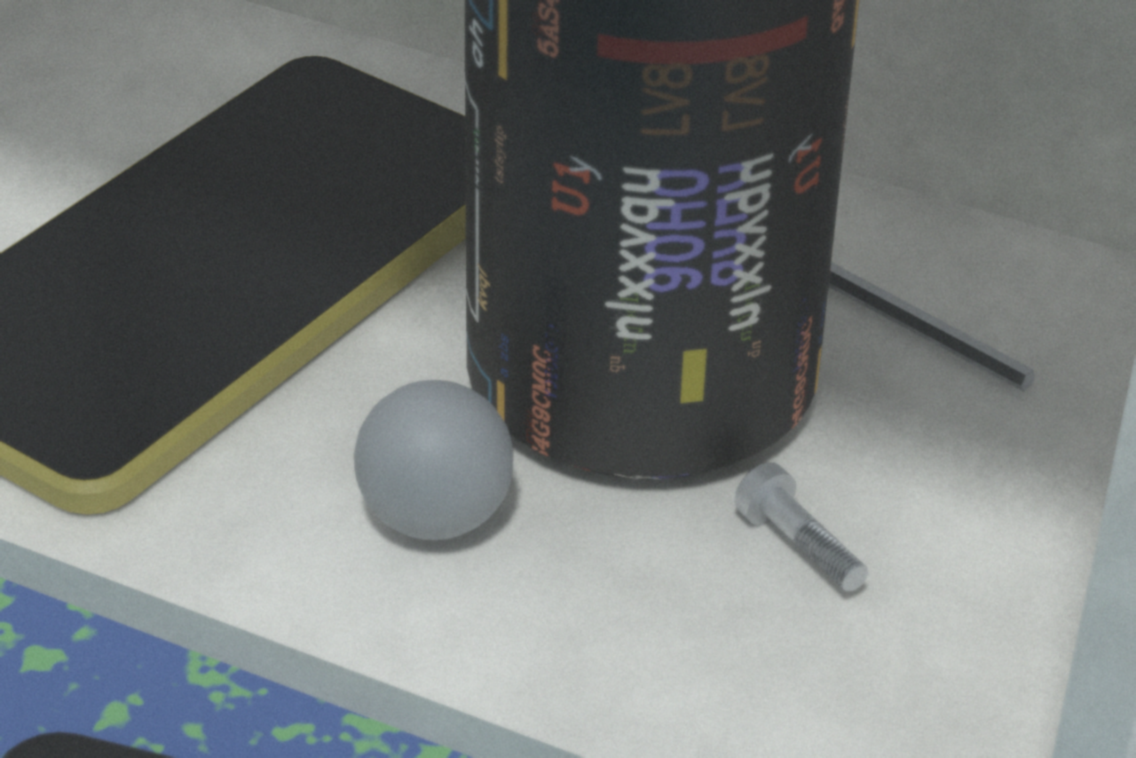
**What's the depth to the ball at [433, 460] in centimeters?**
around 45.9cm

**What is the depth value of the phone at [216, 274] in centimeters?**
around 52.5cm

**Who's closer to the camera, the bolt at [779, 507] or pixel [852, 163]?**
the bolt at [779, 507]

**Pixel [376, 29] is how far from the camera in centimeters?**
around 60.8cm

